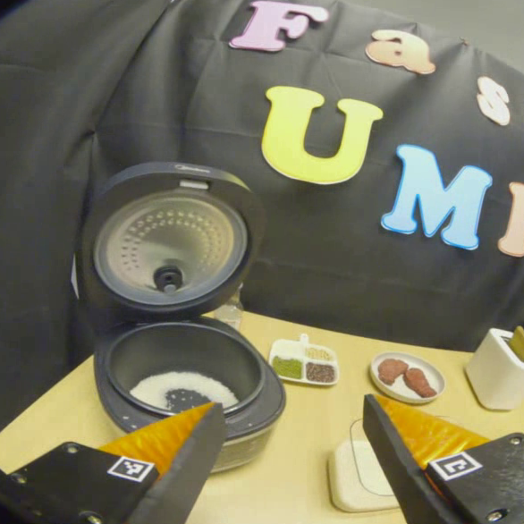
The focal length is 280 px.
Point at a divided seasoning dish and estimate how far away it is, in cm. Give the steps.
Pixel: (303, 362)
Endpoints: (269, 354), (337, 364)
Size in the image = sqrt((337 - 269)^2 + (364 - 354)^2) = 69 px
Actual size ≈ 16.9 cm
Distance = focal length * actual size / size in the image = 280 * 16.9 / 69 = 68.6 cm
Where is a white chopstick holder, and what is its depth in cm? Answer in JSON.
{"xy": [504, 370], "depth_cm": 51.9}
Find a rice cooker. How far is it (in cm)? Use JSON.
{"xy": [185, 384], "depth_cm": 41.3}
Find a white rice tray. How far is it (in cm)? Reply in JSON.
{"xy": [357, 477], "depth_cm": 27.7}
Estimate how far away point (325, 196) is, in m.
0.798
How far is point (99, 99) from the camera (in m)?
0.590
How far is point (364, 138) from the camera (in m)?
0.742
